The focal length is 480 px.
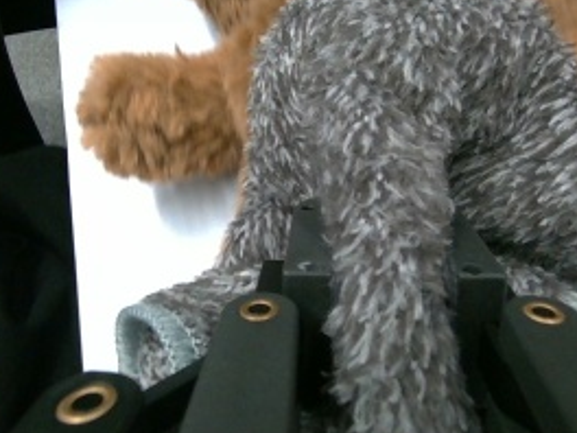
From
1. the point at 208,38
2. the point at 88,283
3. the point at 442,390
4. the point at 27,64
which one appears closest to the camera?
the point at 442,390

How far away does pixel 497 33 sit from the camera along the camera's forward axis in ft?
0.30

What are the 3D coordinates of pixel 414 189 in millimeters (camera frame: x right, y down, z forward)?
(21, -5, 78)

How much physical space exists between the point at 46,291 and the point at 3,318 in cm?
3.3

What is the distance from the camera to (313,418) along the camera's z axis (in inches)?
2.98

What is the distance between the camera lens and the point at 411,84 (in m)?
0.09

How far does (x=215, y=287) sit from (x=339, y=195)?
0.03 metres

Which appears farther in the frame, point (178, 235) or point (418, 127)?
point (178, 235)

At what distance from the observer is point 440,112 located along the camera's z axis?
0.288ft

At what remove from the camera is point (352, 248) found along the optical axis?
0.08 meters

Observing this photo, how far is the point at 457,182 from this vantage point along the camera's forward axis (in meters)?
0.10

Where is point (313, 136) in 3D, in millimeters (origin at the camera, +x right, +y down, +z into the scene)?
(5, -15, 91)

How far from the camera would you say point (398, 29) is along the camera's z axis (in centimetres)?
9.1

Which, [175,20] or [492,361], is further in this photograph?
[175,20]

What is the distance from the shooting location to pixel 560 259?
9.7 cm

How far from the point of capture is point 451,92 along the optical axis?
0.09 metres

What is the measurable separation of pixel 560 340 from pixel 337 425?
34mm

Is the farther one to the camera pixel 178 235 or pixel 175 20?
pixel 175 20

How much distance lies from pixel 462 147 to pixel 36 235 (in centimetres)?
31.4

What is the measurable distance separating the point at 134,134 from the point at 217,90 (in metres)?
0.04

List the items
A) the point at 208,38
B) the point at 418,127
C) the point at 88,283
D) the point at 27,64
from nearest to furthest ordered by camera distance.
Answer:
the point at 418,127
the point at 88,283
the point at 208,38
the point at 27,64

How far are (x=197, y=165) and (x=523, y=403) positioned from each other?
165 mm

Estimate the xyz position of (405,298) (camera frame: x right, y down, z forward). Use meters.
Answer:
(0.017, 0.012, 0.069)
